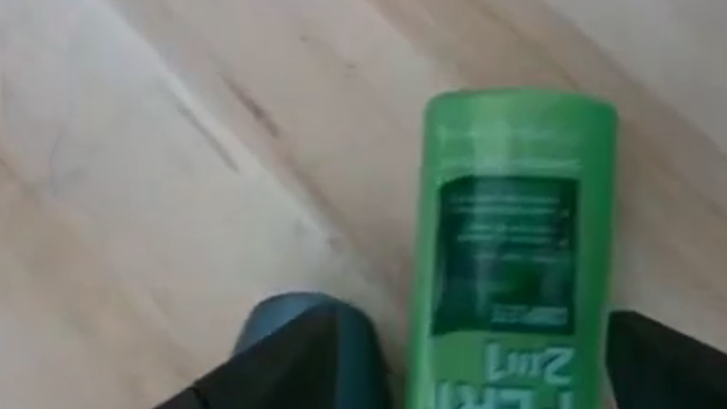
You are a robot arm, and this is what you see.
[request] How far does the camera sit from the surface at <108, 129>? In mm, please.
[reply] Estimated at 157mm.
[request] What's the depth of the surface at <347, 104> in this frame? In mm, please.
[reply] Looks like 148mm.
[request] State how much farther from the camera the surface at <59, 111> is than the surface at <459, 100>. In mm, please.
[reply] The surface at <59, 111> is 40mm farther back.
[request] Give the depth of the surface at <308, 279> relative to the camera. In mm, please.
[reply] Somewhere near 145mm.
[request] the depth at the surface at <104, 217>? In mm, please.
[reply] I'd say 155mm.
